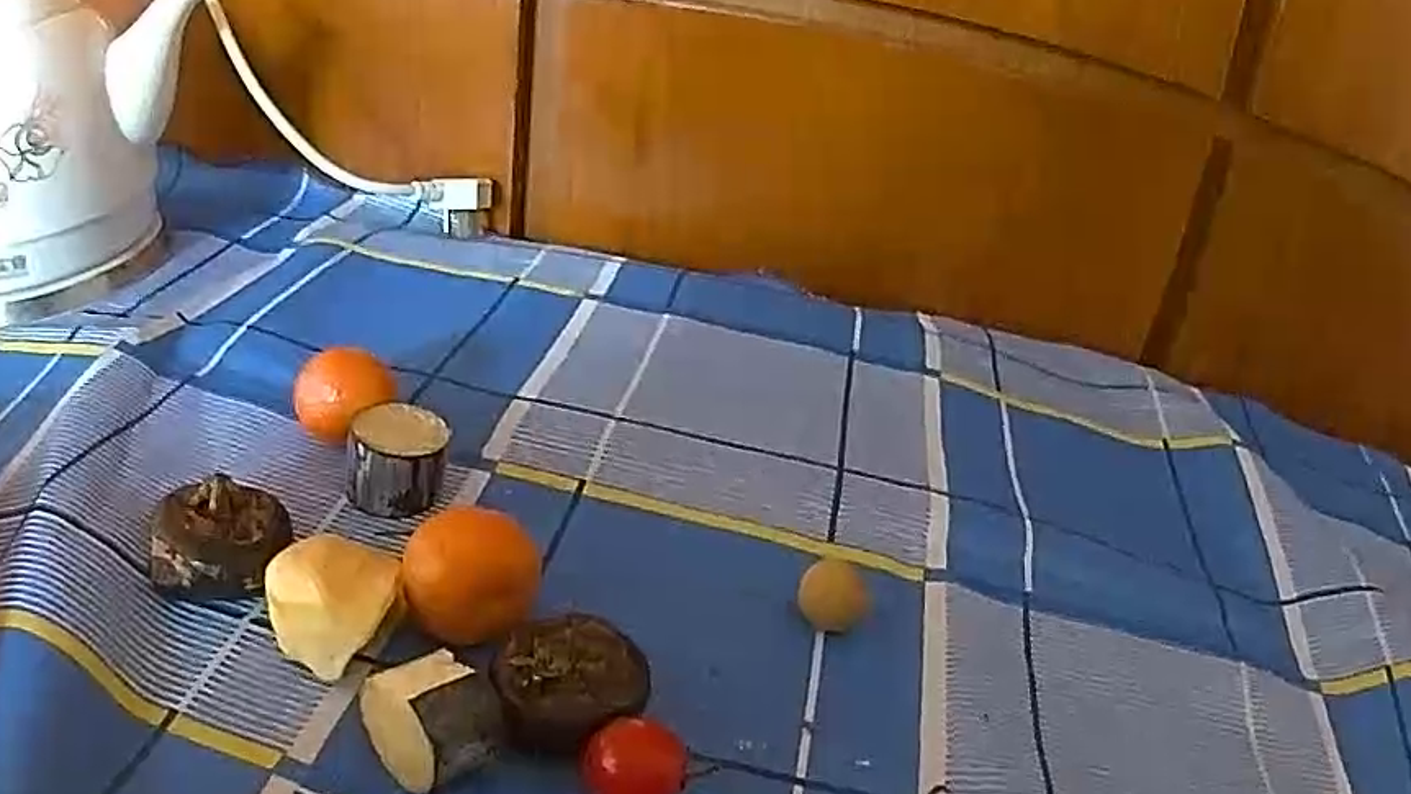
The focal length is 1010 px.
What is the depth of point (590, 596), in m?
0.328
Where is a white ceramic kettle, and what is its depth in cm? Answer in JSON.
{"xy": [18, 169], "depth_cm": 40.1}
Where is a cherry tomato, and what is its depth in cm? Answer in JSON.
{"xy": [629, 766], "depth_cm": 25.2}
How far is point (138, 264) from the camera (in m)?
0.485
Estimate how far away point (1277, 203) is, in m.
0.437
